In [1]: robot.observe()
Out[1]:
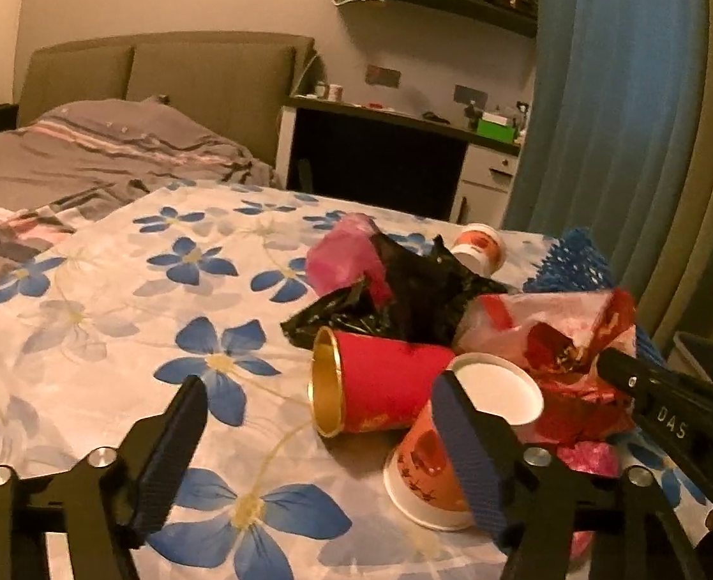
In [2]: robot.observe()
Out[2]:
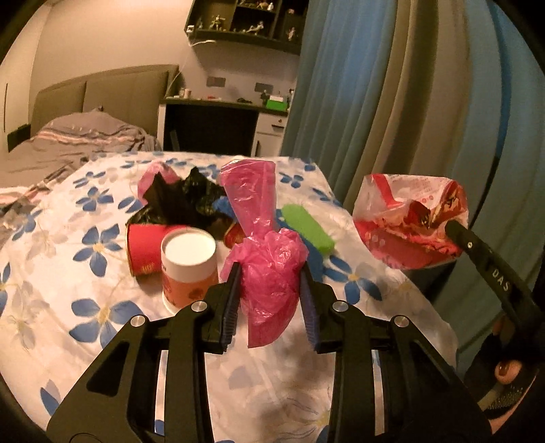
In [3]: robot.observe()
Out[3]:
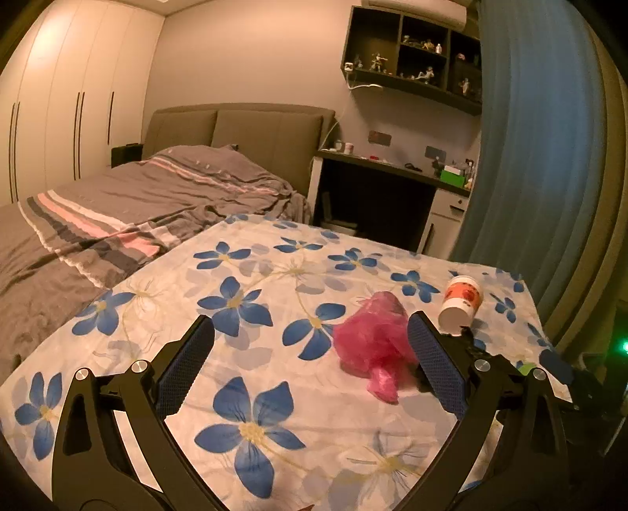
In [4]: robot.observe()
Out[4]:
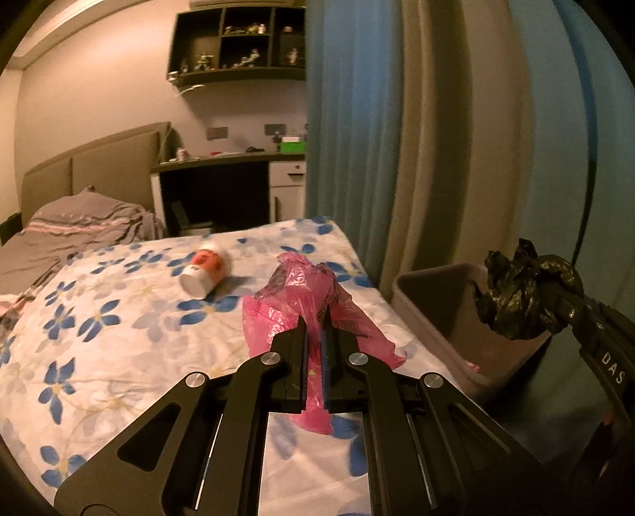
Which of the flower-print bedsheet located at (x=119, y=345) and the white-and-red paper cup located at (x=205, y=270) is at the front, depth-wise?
the flower-print bedsheet

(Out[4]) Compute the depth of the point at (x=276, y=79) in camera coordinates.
about 58.7 inches

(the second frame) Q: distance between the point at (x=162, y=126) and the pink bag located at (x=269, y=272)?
about 58.6 inches

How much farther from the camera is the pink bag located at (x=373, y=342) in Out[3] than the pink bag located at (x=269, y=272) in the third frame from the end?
4.0 inches

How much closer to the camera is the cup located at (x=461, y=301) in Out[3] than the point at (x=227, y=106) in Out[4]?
48.4 inches

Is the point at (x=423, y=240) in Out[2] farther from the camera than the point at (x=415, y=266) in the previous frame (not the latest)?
no

